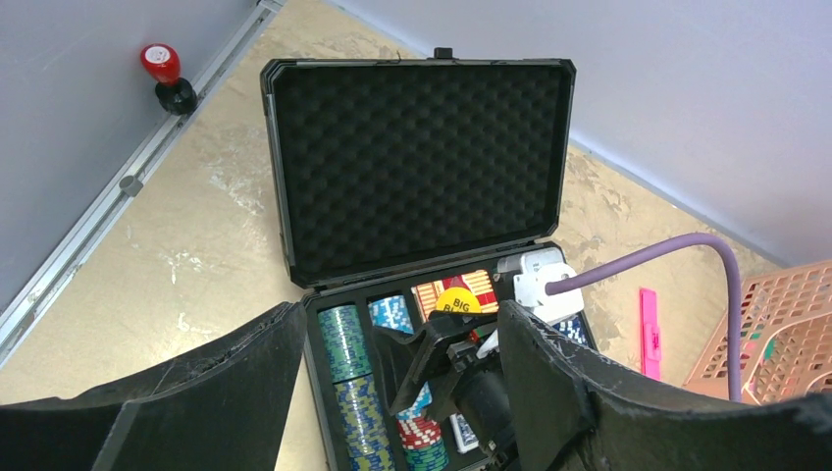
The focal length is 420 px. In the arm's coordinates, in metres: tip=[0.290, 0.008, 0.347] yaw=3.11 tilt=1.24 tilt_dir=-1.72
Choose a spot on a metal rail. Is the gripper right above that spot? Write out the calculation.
Metal rail: pixel (97, 221)
Where the gripper would land: (312, 372)
Error right in the image ≈ -0.227 m
Error up in the image ≈ 0.147 m
Image right, in the arm's axes = (cos(yaw), sin(yaw)) = (cos(3.11), sin(3.11)) = (-1.000, 0.032)
Image up, in the arm's axes = (-sin(yaw), cos(yaw)) = (-0.032, -1.000)
Move = error right · image right + error up · image up = -0.227 · (-1.000, 0.032) + 0.147 · (-0.032, -1.000) = (0.222, -0.154) m
Goal = tip + move = (0.290, 0.008) + (0.222, -0.154) = (0.512, -0.146) m
Distance to move = √(0.222² + (-0.154)²) = 0.270 m
Lined up (within 0.02 m)? 0.270 ≥ 0.02, so no
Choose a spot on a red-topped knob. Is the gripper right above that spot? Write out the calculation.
Red-topped knob: pixel (161, 70)
Where the gripper would land: (312, 372)
Error right in the image ≈ -0.189 m
Error up in the image ≈ 0.301 m
Image right, in the arm's axes = (cos(yaw), sin(yaw)) = (cos(3.11), sin(3.11)) = (-1.000, 0.032)
Image up, in the arm's axes = (-sin(yaw), cos(yaw)) = (-0.032, -1.000)
Move = error right · image right + error up · image up = -0.189 · (-1.000, 0.032) + 0.301 · (-0.032, -1.000) = (0.179, -0.307) m
Goal = tip + move = (0.290, 0.008) + (0.179, -0.307) = (0.469, -0.299) m
Distance to move = √(0.179² + (-0.307)²) = 0.355 m
Lined up (within 0.02 m)? 0.355 ≥ 0.02, so no
